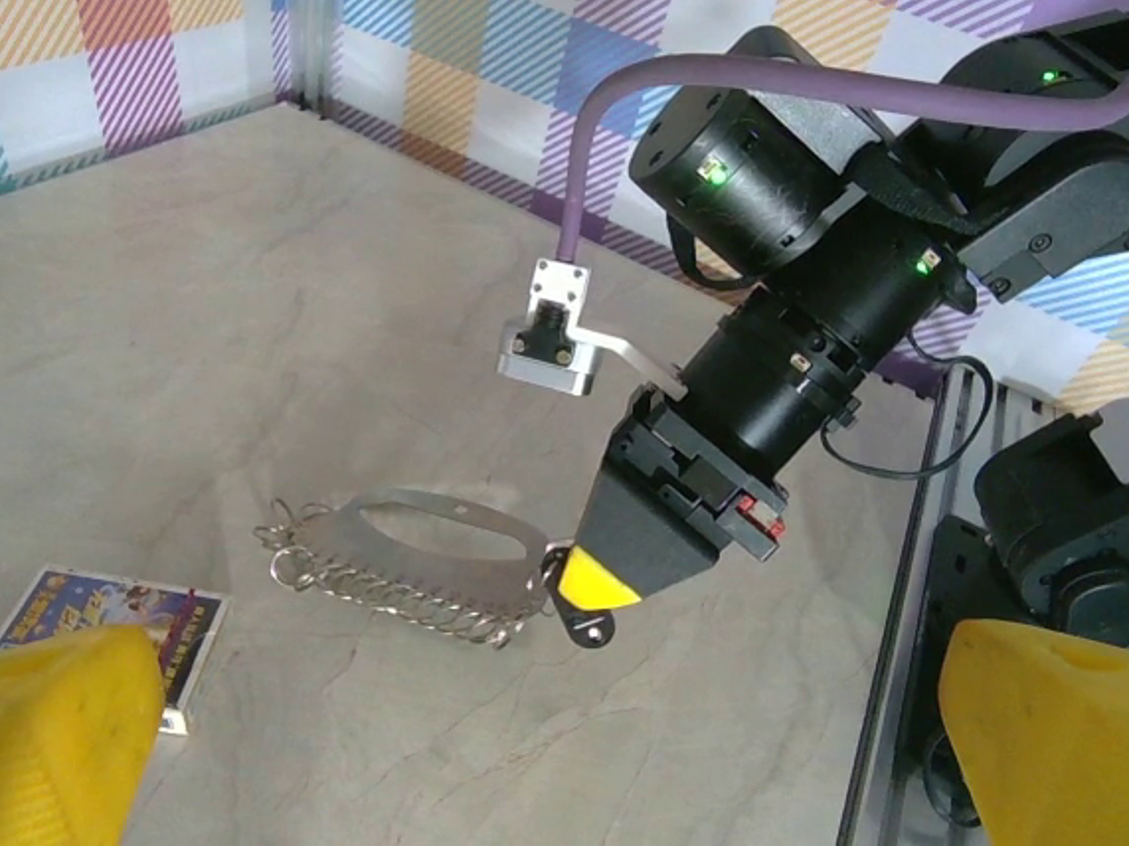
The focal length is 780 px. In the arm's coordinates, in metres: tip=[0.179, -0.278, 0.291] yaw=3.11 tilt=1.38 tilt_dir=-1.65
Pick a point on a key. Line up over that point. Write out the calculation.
Key: at (596, 627)
Where the gripper would land: below the picture
Error right in the picture ≈ 0.066 m
Error up in the picture ≈ 0.153 m
Picture right, in the arm's axes = (cos(yaw), sin(yaw)) = (cos(3.11), sin(3.11)) = (-1.000, 0.032)
Picture up, in the arm's axes = (-sin(yaw), cos(yaw)) = (-0.032, -1.000)
Move = error right × picture right + error up × picture up = 0.066 × (-1.000, 0.032) + 0.153 × (-0.032, -1.000) = (-0.071, -0.151) m
New position = tip + move = (0.179, -0.278) + (-0.071, -0.151) = (0.108, -0.429) m
Length of the move = √((-0.071)² + (-0.151)²) = 0.167 m
Already lined up (within 0.02 m)? 0.167 ≥ 0.02, so no
